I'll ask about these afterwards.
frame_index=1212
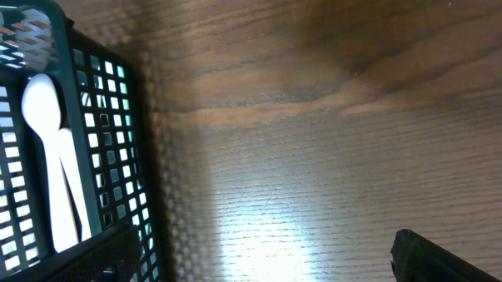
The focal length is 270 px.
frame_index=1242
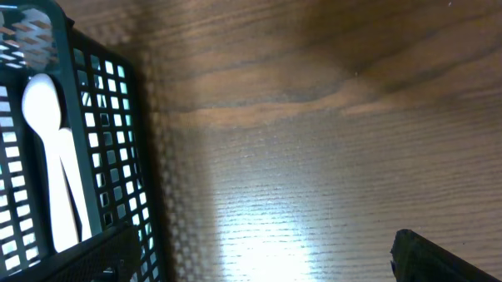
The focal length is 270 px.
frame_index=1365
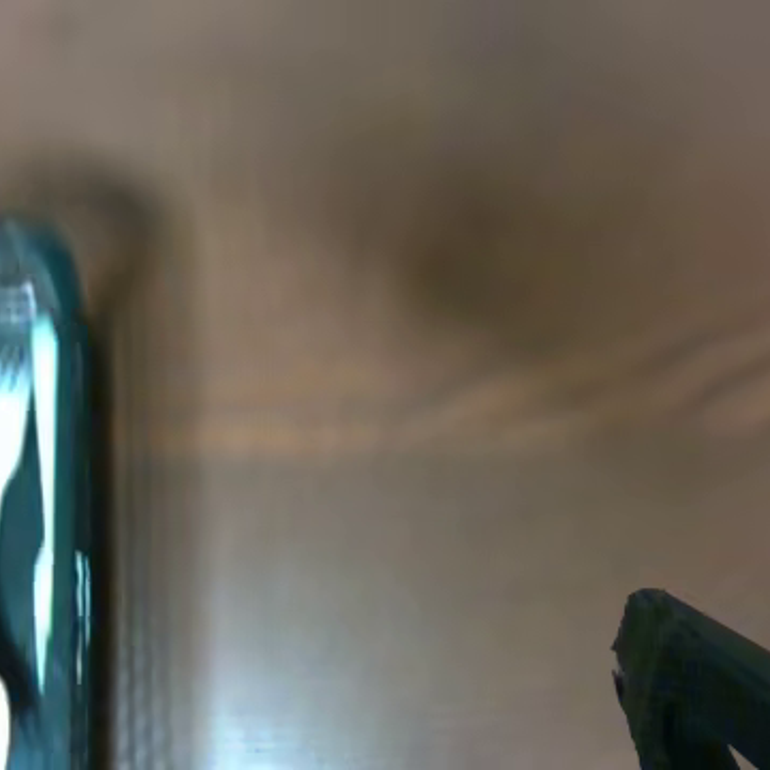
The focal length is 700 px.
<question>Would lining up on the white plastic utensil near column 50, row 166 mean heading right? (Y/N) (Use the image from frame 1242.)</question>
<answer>N</answer>
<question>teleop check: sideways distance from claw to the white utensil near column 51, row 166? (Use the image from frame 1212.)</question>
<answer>left: 7.3 inches</answer>
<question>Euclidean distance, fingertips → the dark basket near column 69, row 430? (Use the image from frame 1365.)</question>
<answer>6.8 inches</answer>
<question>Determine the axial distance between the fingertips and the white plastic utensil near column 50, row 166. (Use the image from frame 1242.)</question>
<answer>5.2 inches</answer>
